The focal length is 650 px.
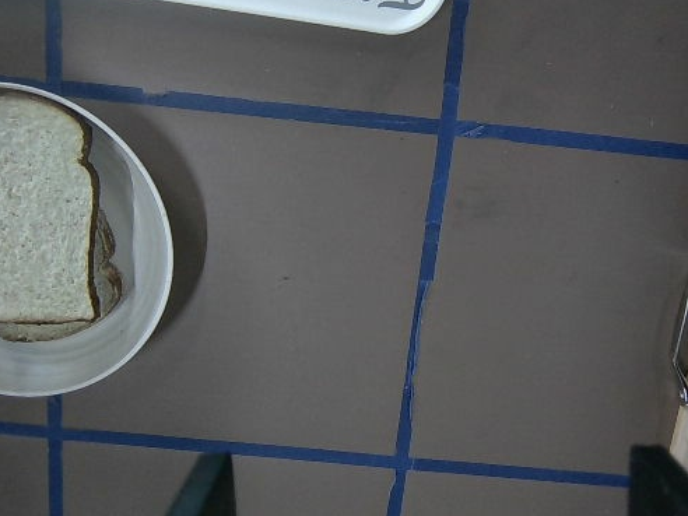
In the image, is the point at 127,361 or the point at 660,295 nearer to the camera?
the point at 660,295

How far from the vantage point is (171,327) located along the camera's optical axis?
44.9cm

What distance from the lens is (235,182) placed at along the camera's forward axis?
41.9cm

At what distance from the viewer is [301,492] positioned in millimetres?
479

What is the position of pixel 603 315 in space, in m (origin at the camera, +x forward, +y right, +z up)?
(0.433, 0.175, -0.039)

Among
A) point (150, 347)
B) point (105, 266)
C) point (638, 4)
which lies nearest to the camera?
point (638, 4)

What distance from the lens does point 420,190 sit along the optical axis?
0.416 m

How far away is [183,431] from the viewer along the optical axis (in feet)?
1.540

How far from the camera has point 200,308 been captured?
444 millimetres

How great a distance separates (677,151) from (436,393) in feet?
0.739

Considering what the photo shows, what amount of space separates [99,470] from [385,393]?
21.2cm

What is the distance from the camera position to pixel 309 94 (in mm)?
402

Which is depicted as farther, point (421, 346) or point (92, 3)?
point (421, 346)

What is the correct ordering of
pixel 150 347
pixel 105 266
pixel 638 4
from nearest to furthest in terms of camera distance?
1. pixel 638 4
2. pixel 105 266
3. pixel 150 347

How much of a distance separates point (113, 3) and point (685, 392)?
44.6 cm

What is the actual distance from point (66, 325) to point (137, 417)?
84mm

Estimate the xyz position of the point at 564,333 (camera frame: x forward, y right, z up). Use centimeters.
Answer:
(43.8, 15.0, -5.1)

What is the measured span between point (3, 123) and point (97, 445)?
23.2 cm

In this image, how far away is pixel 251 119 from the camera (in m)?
0.408

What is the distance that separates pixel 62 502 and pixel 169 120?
0.951 ft

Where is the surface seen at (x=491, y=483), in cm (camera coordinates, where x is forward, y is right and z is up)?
(47.1, 10.6, -16.2)

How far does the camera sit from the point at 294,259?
431 millimetres
